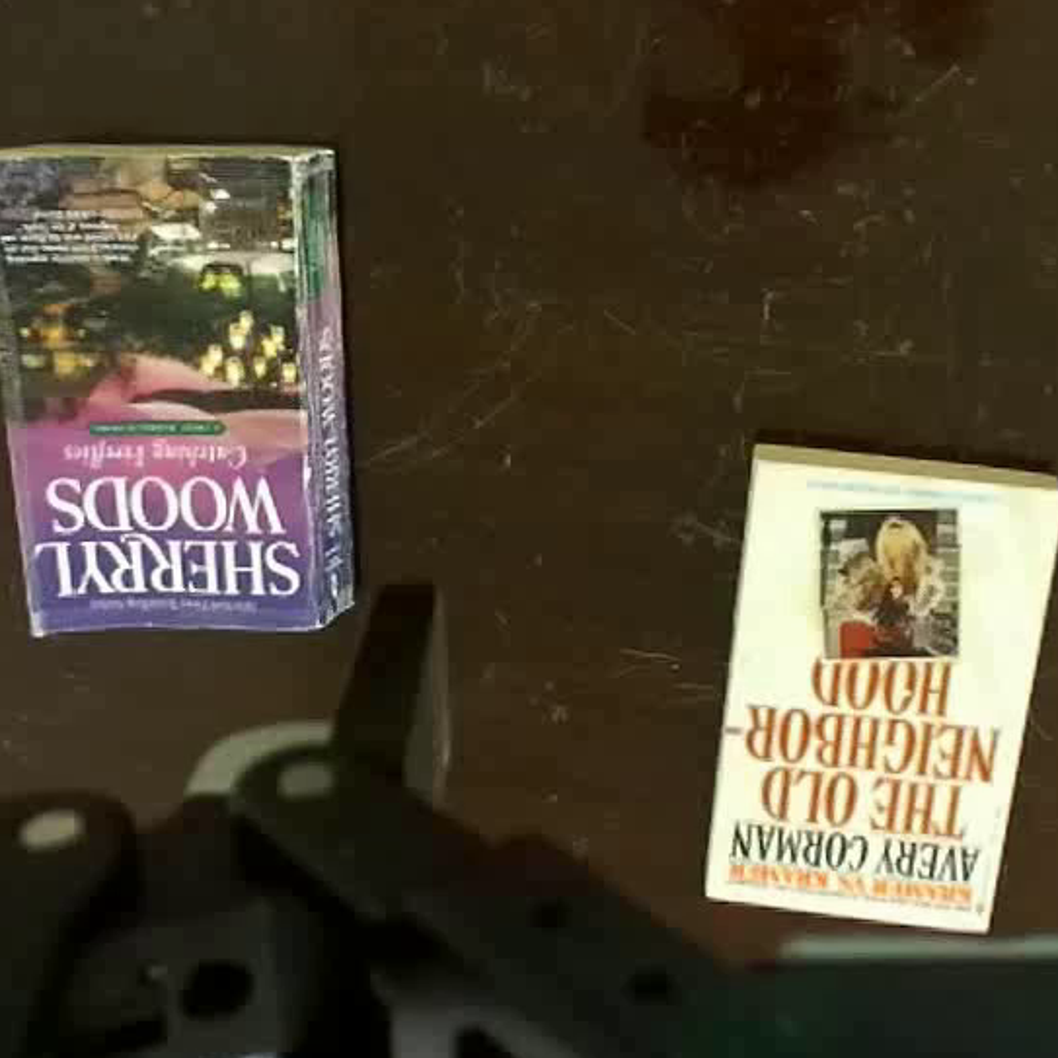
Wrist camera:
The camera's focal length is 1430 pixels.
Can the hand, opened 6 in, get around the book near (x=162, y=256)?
yes
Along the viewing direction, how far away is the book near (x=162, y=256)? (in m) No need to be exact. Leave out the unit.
0.48
